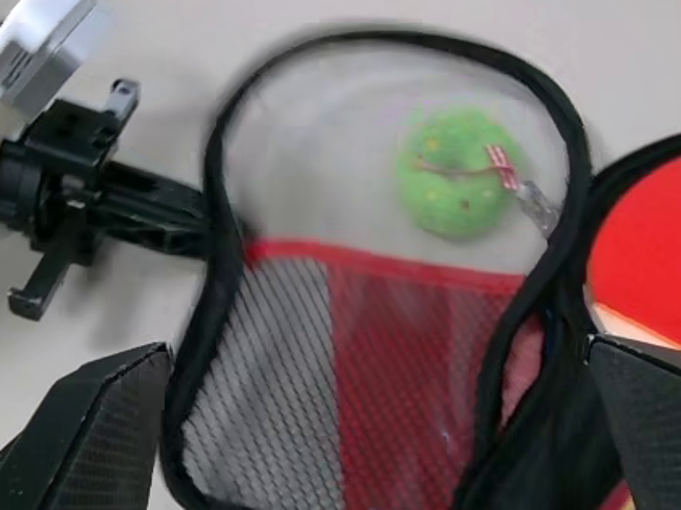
Would you say the point at (x=455, y=79) or the point at (x=449, y=267) is farther from the camera?
A) the point at (x=455, y=79) B) the point at (x=449, y=267)
A
Say which is nearer to the lens: the point at (x=157, y=323) or the point at (x=273, y=501).
A) the point at (x=157, y=323) B) the point at (x=273, y=501)
B
From this vantage point, how far off is the point at (x=39, y=249)?
A) 9.2 cm B) 16.2 cm C) 28.5 cm D) 5.2 cm
C
Report the depth value at the point at (x=623, y=142).
A) 53.6 cm B) 34.2 cm C) 14.0 cm D) 21.8 cm
B
Distance between the point at (x=273, y=501) and the point at (x=157, y=323) please
A) 6.6 cm B) 10.1 cm C) 15.5 cm
B
What's the distance to the point at (x=392, y=218) from the camera position?
A) 21.5 cm B) 44.9 cm C) 64.8 cm D) 31.1 cm
D
